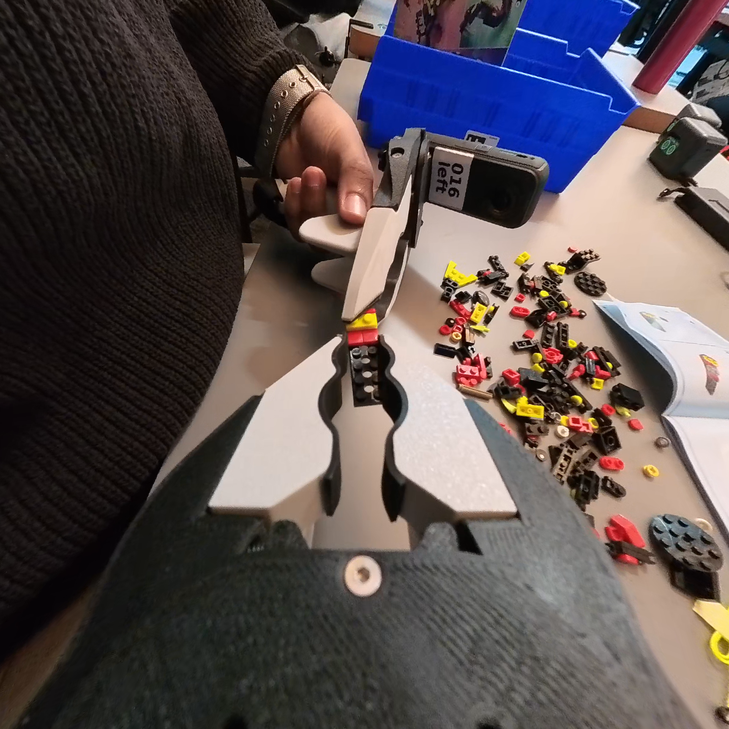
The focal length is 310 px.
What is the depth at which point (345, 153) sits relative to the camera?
192 mm

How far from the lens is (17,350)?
0.12m

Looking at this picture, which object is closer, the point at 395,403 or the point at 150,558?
the point at 150,558

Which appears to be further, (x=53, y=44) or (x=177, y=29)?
(x=177, y=29)

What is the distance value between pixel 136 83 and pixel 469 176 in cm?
19.7

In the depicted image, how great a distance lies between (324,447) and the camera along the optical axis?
78 mm

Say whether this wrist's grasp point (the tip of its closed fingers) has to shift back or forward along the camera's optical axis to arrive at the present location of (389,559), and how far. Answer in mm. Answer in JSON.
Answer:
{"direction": "back", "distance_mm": 101}

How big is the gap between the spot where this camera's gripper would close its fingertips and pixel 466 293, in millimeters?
157

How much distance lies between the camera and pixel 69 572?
5.56 inches

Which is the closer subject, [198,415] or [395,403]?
[395,403]

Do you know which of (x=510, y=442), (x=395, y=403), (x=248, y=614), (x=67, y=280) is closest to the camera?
(x=248, y=614)

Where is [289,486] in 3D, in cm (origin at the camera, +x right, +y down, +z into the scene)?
(-1.7, 2.7, 6.8)

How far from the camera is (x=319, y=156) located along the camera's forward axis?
0.693 ft

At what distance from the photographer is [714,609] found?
6.69 inches

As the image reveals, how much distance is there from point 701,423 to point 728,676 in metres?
0.16

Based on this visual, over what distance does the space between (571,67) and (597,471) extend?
57.3 centimetres

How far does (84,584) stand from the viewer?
0.15 metres

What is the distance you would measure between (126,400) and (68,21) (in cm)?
14.2

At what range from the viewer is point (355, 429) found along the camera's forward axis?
0.20m

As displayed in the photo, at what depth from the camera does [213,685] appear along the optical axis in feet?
0.13

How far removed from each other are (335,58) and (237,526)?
1.03m

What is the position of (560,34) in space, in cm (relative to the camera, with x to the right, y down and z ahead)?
(38.0, -63.8, 59.1)

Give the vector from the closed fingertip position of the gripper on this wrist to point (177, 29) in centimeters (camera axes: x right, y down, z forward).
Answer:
(-12.7, -21.4, 5.6)

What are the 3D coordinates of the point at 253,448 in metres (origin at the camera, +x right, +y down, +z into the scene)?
(-0.028, 0.021, 0.077)

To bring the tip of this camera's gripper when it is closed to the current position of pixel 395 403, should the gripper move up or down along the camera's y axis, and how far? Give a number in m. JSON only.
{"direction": "down", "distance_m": 0.027}

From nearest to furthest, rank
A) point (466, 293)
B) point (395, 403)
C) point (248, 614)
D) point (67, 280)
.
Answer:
point (248, 614), point (395, 403), point (67, 280), point (466, 293)

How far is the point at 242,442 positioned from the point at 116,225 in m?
0.13
